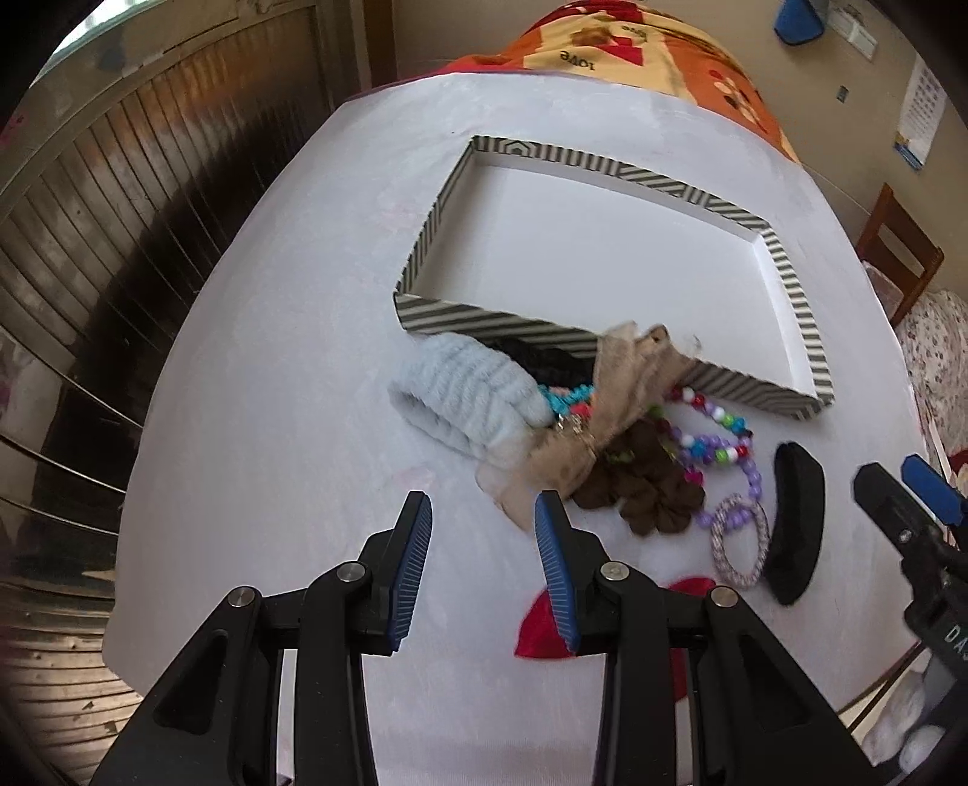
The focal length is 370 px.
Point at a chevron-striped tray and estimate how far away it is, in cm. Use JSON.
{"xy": [791, 394], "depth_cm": 19.4}
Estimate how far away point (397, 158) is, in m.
0.325
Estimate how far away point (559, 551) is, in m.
0.089
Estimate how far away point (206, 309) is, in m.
0.238
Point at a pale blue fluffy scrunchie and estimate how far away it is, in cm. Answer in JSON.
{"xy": [461, 391], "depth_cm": 18.0}
